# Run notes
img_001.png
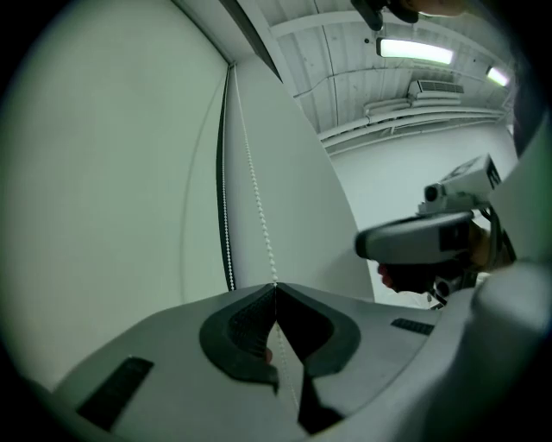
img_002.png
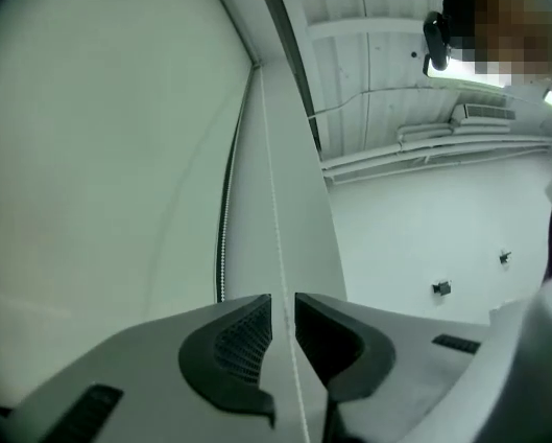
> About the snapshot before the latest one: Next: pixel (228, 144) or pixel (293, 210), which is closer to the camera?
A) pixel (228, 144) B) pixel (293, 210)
B)
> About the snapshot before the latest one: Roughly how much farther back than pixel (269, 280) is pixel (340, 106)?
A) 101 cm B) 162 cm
A)
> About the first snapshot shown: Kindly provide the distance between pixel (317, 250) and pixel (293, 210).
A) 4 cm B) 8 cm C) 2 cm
B)
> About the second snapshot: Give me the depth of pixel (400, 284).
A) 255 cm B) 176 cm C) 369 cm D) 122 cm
D)
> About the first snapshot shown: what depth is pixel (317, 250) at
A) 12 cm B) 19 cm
B)
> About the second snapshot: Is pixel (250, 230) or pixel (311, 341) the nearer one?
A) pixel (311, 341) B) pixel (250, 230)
A)
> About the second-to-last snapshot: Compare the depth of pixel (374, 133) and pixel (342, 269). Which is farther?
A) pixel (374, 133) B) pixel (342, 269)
A)
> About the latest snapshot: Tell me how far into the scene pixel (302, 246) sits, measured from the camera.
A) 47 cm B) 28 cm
B)
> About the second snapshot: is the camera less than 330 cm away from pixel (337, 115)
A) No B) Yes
B)
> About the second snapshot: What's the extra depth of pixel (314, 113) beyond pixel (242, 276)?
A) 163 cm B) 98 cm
B)
